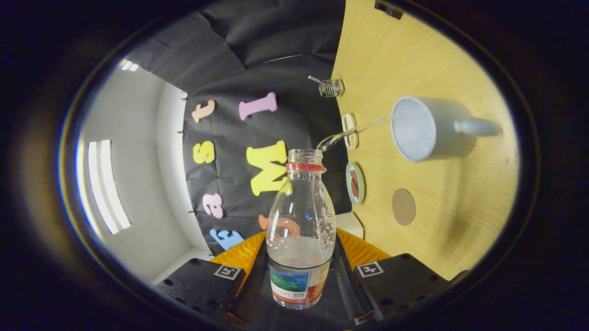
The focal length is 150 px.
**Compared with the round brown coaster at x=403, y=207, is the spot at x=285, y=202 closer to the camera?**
Yes

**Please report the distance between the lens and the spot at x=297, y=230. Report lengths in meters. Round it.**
0.10 m

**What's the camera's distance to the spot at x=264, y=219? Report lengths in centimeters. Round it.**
97 cm

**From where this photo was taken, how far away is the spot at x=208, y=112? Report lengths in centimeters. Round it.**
97 cm

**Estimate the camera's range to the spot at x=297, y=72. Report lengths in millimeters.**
811 mm

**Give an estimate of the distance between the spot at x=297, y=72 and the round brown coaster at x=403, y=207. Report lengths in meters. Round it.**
1.04 m

